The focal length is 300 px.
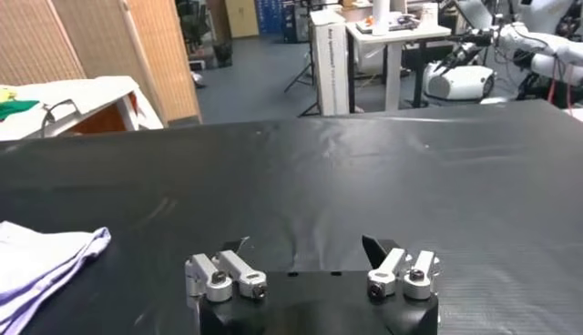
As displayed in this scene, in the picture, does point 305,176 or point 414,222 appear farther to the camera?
point 305,176

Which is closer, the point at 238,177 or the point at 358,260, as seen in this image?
the point at 358,260

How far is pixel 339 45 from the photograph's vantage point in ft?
3.78

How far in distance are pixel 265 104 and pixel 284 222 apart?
9.325 feet

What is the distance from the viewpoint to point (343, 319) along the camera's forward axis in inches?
5.02

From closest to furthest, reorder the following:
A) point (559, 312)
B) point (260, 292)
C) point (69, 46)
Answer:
point (260, 292) < point (559, 312) < point (69, 46)

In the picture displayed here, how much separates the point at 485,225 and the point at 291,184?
223mm

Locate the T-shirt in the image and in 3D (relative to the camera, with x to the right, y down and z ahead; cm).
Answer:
(41, 258), at (-25.1, 8.6, 29.6)

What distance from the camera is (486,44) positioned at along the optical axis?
4.219 ft

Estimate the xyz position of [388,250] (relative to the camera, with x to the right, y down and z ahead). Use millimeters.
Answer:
(60, 49, 188)

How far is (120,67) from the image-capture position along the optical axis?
81.06 inches

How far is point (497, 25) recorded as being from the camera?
4.300ft

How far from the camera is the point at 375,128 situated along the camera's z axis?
0.51 metres

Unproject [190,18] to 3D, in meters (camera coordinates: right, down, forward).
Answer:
(-1.900, -2.854, 5.527)

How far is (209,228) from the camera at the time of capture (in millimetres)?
348

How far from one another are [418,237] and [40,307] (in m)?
0.37

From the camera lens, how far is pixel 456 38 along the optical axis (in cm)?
125.3

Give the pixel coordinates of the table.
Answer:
[364,164]

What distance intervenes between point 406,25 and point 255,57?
4.17 meters
